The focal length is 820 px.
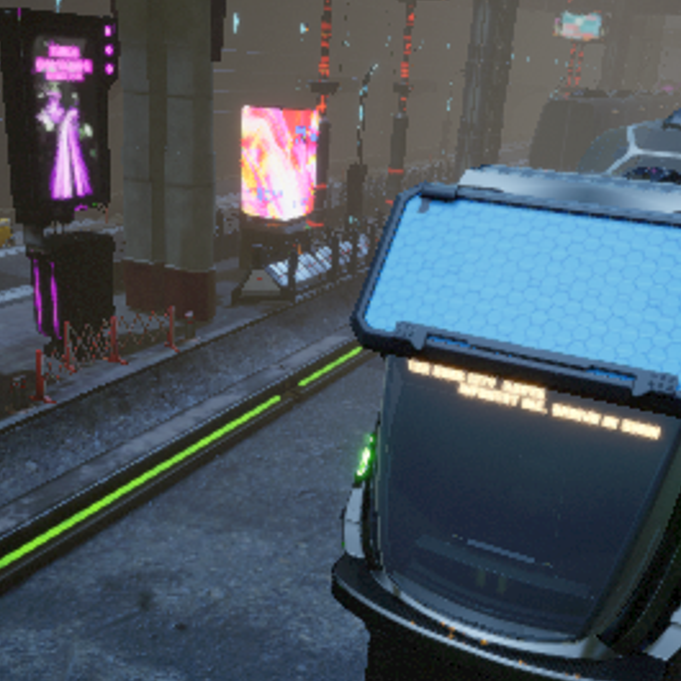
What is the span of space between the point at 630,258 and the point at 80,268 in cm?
1191

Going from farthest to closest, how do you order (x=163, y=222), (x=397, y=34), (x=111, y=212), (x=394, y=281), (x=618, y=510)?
1. (x=397, y=34)
2. (x=111, y=212)
3. (x=163, y=222)
4. (x=618, y=510)
5. (x=394, y=281)

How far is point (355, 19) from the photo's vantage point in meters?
52.2

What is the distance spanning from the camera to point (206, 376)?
55.4 feet

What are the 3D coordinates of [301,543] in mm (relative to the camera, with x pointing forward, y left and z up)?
(12023, 584, -3061)

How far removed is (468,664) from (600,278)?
9.28 feet

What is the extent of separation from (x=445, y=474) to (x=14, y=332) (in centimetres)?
1228

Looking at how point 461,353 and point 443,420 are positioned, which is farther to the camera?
point 443,420

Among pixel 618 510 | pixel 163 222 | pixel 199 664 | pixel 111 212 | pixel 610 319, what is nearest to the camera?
pixel 610 319

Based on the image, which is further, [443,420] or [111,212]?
[111,212]

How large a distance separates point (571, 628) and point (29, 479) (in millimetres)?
9427

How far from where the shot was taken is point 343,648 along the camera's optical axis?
982 cm

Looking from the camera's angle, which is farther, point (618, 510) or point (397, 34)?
point (397, 34)

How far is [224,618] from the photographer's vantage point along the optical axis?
10.2 metres

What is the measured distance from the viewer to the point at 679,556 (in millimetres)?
5677

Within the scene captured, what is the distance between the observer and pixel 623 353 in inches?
207

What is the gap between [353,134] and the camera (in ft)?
180

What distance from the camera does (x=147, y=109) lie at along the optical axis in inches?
684

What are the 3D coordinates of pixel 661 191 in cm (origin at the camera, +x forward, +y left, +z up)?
(598, -227, 103)

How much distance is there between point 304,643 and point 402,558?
4.05 metres

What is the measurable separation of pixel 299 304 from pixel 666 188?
591 inches

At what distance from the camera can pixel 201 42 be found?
54.2 ft

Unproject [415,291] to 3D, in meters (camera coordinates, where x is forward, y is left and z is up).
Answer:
(5.92, -0.53, 0.32)
